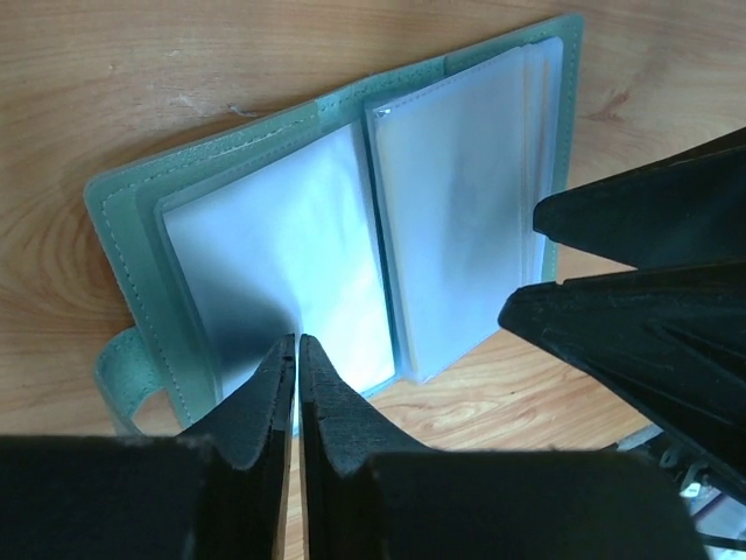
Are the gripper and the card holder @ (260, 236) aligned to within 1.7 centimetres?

no

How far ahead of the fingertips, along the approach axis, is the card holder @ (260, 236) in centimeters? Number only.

0.9

